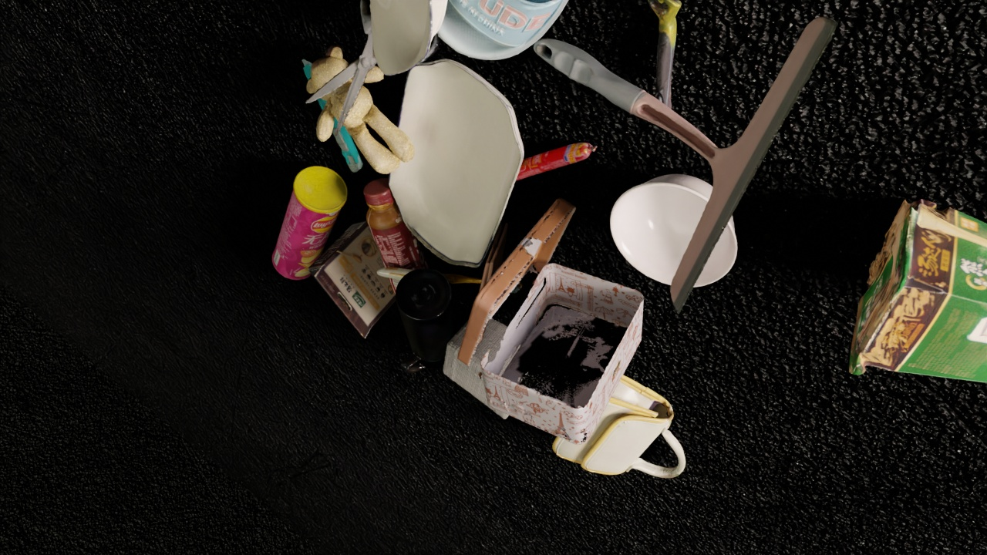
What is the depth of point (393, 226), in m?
0.903
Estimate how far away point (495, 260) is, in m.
0.820
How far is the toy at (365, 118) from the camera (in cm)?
78.0
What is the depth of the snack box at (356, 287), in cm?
97.7
